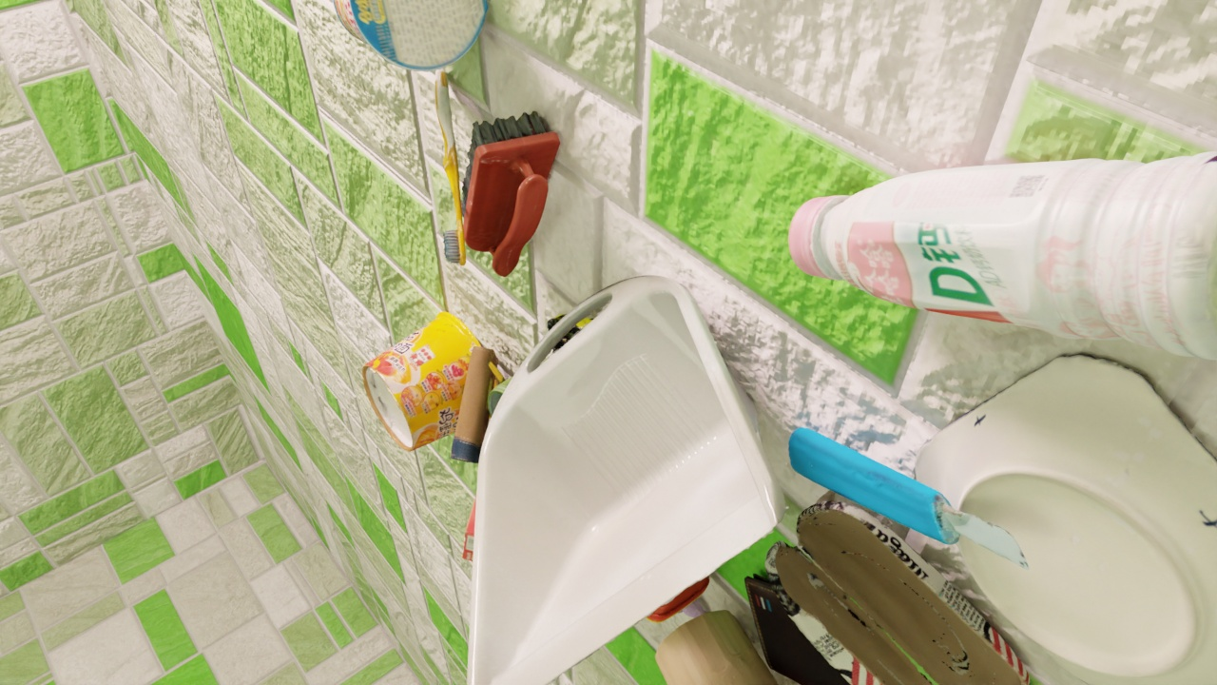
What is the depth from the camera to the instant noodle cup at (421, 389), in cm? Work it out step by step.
Edge pixels: (376, 414), (479, 343)
True span across the view ≈ 14.1 cm
Span in the image = √((479 - 376)² + (414 - 343)²) = 125 px
Focal length ≈ 870 px
Depth = focal length · true span / span in the image = 870 · 14.1 / 125 = 98.1 cm
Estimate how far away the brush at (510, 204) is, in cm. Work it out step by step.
Edge pixels: (532, 112), (503, 276)
True span across the view ≈ 13.0 cm
Span in the image = √((532 - 503)² + (276 - 112)²) = 167 px
Depth = focal length · true span / span in the image = 870 · 13.0 / 167 = 67.7 cm
